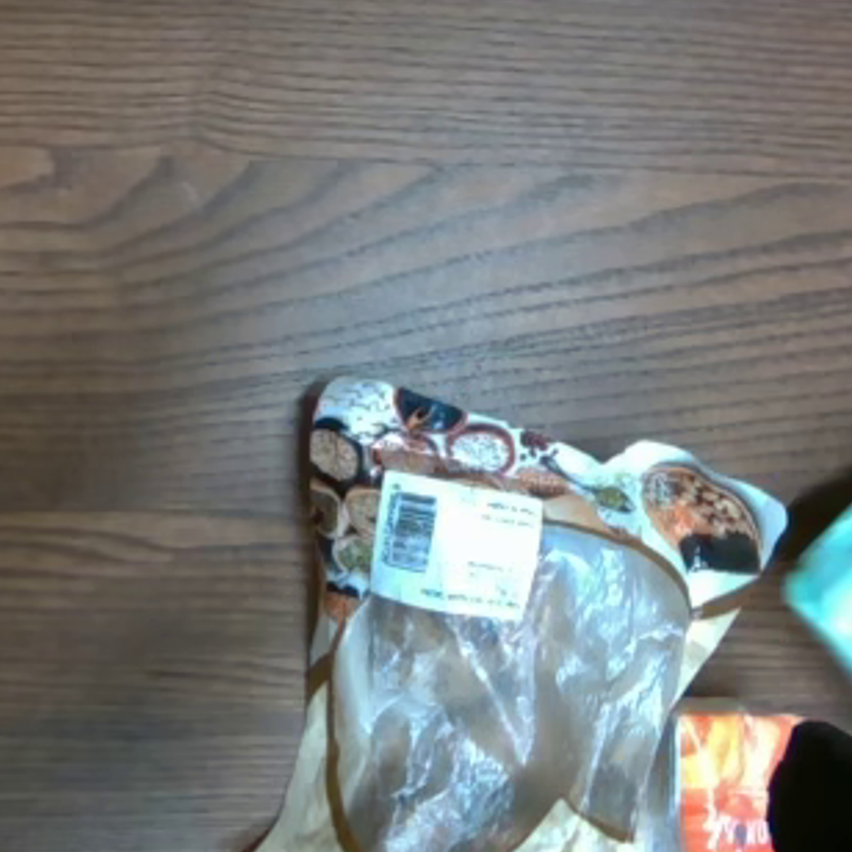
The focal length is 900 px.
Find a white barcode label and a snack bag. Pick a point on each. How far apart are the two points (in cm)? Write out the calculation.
White barcode label: pixel (457, 532), depth ≈ 27.0 cm
Snack bag: pixel (532, 562), depth ≈ 27.1 cm
Difference across the image ≈ 2.4 cm
Depth difference = 27.1 - 27.0 = 0.1 cm
Distance = √(difference across the image² + depth difference²) = √(2.4² + 0.1²) = 2.4 cm
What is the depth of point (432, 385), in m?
0.315
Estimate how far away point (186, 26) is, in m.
0.302
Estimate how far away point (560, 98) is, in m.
0.316
